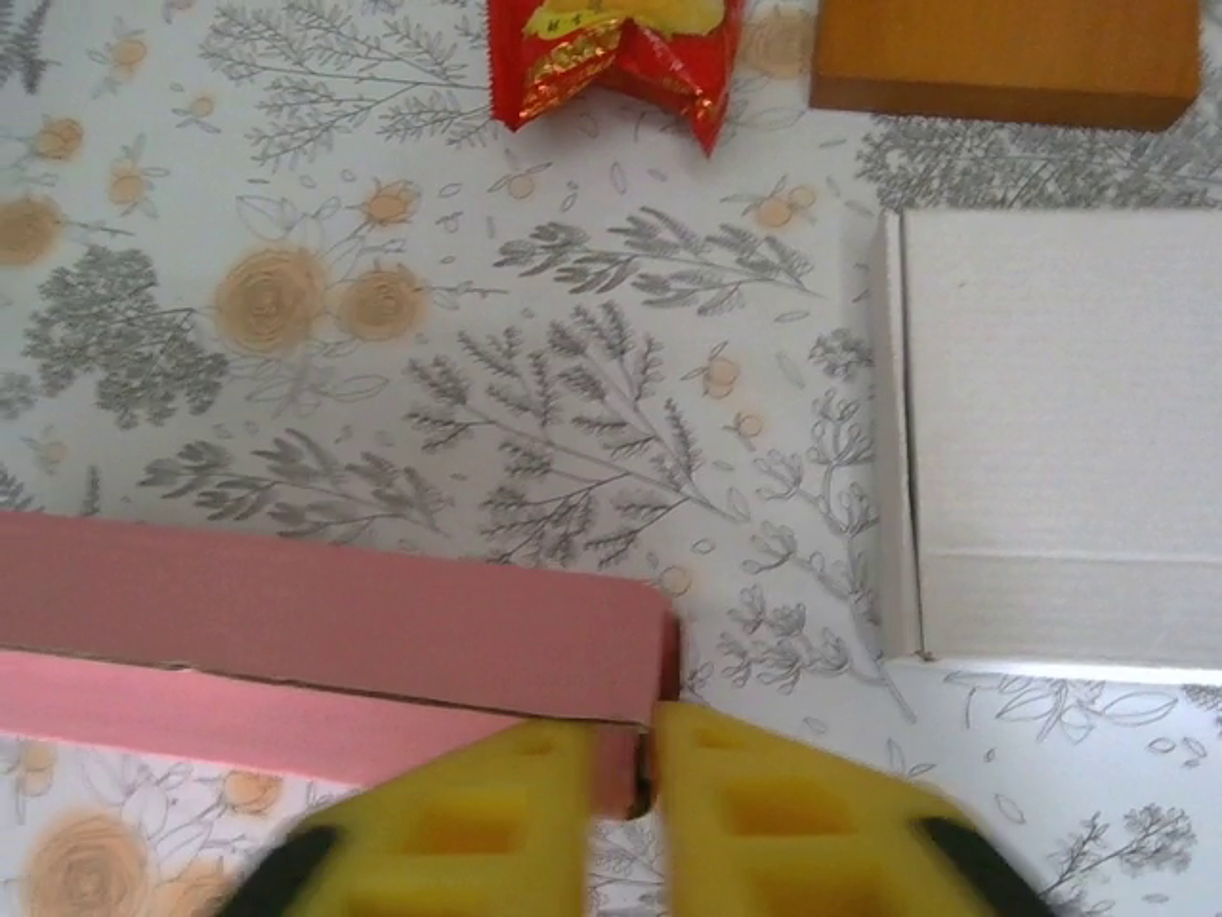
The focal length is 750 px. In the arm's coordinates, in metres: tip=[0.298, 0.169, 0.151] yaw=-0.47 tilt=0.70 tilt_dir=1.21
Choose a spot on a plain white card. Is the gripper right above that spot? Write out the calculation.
Plain white card: pixel (1058, 419)
Going straight down, the gripper lands at: (626, 742)
Error right in the picture ≈ 0.111 m
Error up in the picture ≈ 0.071 m
Picture right, in the arm's axes = (cos(yaw), sin(yaw)) = (cos(-0.47), sin(-0.47)) = (0.892, -0.453)
Picture up, in the arm's axes = (-sin(yaw), cos(yaw)) = (0.453, 0.892)
Move = error right × picture right + error up × picture up = 0.111 × (0.892, -0.453) + 0.071 × (0.453, 0.892) = (0.131, 0.013) m
Target = tip + move = (0.298, 0.169) + (0.131, 0.013) = (0.429, 0.182) m
Length of the move = √(0.131² + 0.013²) = 0.132 m
Lined up (within 0.02 m)? 0.132 ≥ 0.02, so no
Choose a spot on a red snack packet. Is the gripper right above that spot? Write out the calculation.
Red snack packet: pixel (611, 48)
Going straight down, the gripper lands at: (626, 742)
Error right in the picture ≈ -0.009 m
Error up in the picture ≈ 0.194 m
Picture right, in the arm's axes = (cos(yaw), sin(yaw)) = (cos(-0.47), sin(-0.47)) = (0.892, -0.453)
Picture up, in the arm's axes = (-sin(yaw), cos(yaw)) = (0.453, 0.892)
Move = error right × picture right + error up × picture up = -0.009 × (0.892, -0.453) + 0.194 × (0.453, 0.892) = (0.080, 0.177) m
Target = tip + move = (0.298, 0.169) + (0.080, 0.177) = (0.378, 0.346) m
Length of the move = √(0.080² + 0.177²) = 0.194 m
Lined up (within 0.02 m)? 0.194 ≥ 0.02, so no
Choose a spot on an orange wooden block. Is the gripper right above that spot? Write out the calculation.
Orange wooden block: pixel (1005, 58)
Going straight down, the gripper lands at: (626, 742)
Error right in the picture ≈ 0.119 m
Error up in the picture ≈ 0.197 m
Picture right, in the arm's axes = (cos(yaw), sin(yaw)) = (cos(-0.47), sin(-0.47)) = (0.892, -0.453)
Picture up, in the arm's axes = (-sin(yaw), cos(yaw)) = (0.453, 0.892)
Move = error right × picture right + error up × picture up = 0.119 × (0.892, -0.453) + 0.197 × (0.453, 0.892) = (0.195, 0.122) m
Target = tip + move = (0.298, 0.169) + (0.195, 0.122) = (0.493, 0.291) m
Length of the move = √(0.195² + 0.122²) = 0.230 m
Lined up (within 0.02 m)? 0.230 ≥ 0.02, so no
